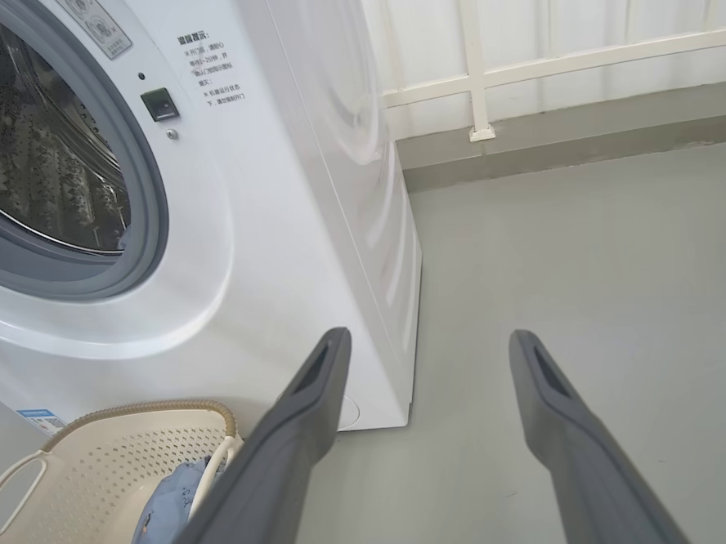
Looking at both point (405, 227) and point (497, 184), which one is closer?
point (405, 227)

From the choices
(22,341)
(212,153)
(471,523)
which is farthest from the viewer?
(22,341)

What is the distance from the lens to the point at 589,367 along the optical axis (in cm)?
52.0

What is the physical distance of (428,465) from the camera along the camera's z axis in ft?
1.632

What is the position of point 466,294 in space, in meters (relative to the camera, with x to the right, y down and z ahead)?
(0.189, 0.042, 0.717)

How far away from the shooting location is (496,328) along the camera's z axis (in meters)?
0.631

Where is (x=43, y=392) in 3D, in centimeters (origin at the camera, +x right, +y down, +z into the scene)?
(-43.2, 16.4, 59.1)

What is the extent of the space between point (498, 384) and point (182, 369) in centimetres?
41.1

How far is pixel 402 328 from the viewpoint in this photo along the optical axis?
0.573m

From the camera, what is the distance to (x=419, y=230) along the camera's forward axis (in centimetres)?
94.0

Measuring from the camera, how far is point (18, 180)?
65.0 cm

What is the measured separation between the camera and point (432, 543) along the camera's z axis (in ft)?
1.404

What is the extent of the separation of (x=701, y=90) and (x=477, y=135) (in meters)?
0.612

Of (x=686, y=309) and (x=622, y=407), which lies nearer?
(x=622, y=407)

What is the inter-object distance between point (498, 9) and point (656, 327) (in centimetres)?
83.1

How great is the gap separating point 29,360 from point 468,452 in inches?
22.22

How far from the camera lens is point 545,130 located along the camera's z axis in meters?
1.022

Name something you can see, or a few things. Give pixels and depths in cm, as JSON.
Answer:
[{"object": "white railing", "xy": [630, 55], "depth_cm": 89.8}]
